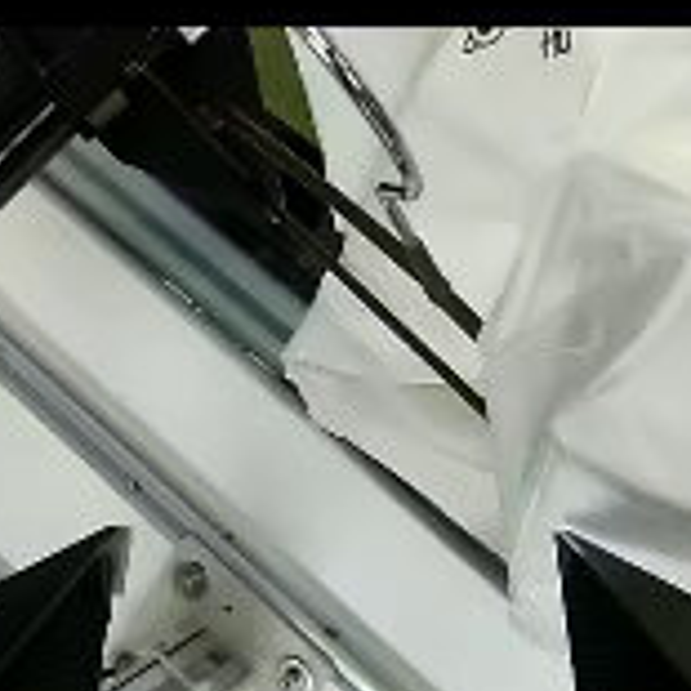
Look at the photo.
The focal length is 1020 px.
Q1. Estimate the true distance between pixel (x=644, y=403) and pixel (x=73, y=528). No need to be exact.
A1. around 327 mm

Q2. Estimate the true distance between pixel (x=608, y=207) and pixel (x=274, y=385). No need to be exact.
A2. around 184 mm

Q3. Estimate the true distance between pixel (x=260, y=278) and pixel (x=24, y=381). No need to be exact.
A3. around 163 mm

Q4. How far back from the lens is pixel (x=24, y=381)? No need to be exact.
A4. around 578 mm

Q5. Can you tell how far pixel (x=122, y=644) is from the camera? No need to be exact.
A5. around 563 mm

Q6. For my depth test, please say which of pixel (x=73, y=528) and pixel (x=644, y=403) is the farther object.
A6. pixel (x=73, y=528)

Q7. How far is pixel (x=260, y=278) from me, looking through this camera? No need to be exact.
A7. around 512 mm

